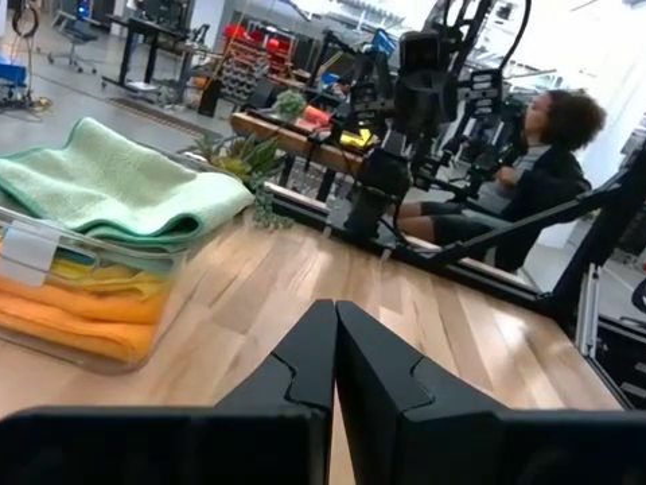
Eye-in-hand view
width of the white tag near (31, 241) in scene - 32 mm
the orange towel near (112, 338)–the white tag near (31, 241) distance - 86 mm
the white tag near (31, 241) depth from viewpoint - 282 mm
